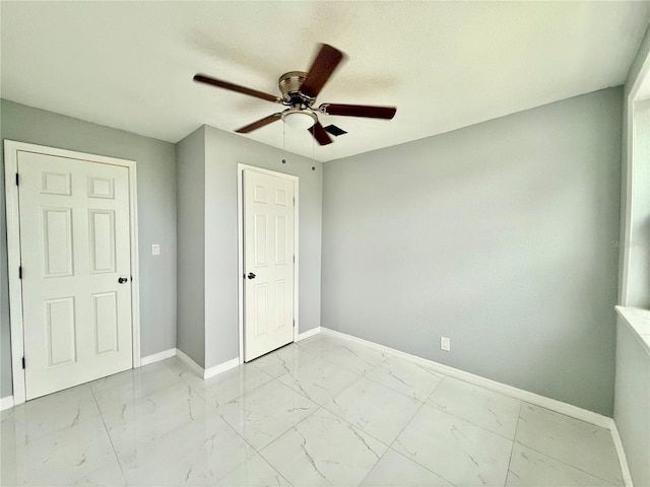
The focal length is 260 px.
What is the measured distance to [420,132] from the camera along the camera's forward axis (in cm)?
250

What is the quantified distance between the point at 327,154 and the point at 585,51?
2.26 meters

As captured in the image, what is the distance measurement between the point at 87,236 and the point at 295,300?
2121 millimetres

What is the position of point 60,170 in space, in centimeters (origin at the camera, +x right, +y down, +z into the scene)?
(-222, -61, 218)

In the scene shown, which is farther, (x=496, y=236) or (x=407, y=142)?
(x=407, y=142)

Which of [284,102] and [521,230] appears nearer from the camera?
[284,102]

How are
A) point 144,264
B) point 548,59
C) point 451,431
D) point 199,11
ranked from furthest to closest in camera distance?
point 144,264 > point 451,431 > point 548,59 > point 199,11

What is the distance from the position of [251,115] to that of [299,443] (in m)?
2.47

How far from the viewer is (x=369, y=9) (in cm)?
118

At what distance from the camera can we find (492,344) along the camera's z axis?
7.37ft

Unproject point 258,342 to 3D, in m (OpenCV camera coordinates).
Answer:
(-0.72, 1.08, 2.82)

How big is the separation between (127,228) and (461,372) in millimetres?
3474

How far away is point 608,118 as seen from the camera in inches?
69.1

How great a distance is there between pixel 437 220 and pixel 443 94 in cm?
111

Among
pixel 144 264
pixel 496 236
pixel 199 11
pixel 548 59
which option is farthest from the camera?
pixel 144 264

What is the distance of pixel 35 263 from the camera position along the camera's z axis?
2080 millimetres

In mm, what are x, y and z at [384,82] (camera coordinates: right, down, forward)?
(393, -1064, 1716)

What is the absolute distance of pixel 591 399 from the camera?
1.84 metres

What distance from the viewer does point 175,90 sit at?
1.83 meters

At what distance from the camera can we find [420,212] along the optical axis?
2.64 m

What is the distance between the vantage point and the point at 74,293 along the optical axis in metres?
2.27

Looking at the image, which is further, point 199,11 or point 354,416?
point 354,416

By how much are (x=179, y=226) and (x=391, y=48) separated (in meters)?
2.57
